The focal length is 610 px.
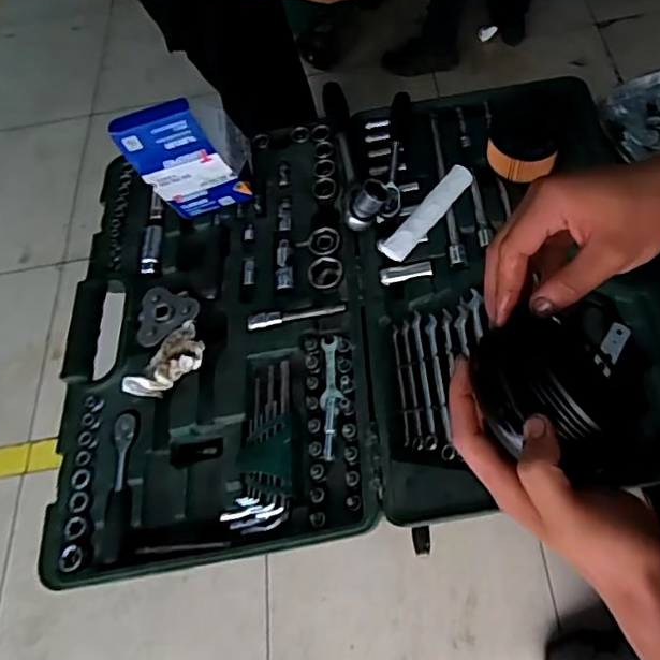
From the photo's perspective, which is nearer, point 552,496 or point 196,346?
point 552,496

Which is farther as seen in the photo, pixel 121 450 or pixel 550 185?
pixel 121 450

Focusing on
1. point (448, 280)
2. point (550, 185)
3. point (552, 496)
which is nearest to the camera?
point (552, 496)

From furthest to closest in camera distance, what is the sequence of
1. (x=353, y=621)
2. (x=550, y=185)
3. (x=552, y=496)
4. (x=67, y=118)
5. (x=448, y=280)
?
(x=67, y=118)
(x=353, y=621)
(x=448, y=280)
(x=550, y=185)
(x=552, y=496)

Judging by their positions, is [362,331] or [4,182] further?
[4,182]

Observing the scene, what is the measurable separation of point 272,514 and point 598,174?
474 millimetres

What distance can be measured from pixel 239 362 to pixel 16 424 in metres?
1.288

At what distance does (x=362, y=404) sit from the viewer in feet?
2.256

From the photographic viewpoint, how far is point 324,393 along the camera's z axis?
713 millimetres

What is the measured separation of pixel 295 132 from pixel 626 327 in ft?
1.663

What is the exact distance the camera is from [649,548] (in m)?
0.322

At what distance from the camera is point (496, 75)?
198.6cm

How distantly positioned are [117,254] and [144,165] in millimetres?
144

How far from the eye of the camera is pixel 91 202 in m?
2.030

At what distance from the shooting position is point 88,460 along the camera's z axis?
735 millimetres

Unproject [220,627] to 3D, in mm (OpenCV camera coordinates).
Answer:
(-209, 608, 1489)

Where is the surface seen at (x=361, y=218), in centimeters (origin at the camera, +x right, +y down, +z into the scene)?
(4.0, -13.8, 73.0)

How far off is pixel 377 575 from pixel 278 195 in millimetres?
965

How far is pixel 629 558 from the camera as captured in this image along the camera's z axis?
319 mm

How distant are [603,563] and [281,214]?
588 mm

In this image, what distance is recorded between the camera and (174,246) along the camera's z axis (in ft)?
2.729

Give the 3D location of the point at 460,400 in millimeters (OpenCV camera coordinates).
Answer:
(84, 42, 387)

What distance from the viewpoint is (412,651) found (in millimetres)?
1397
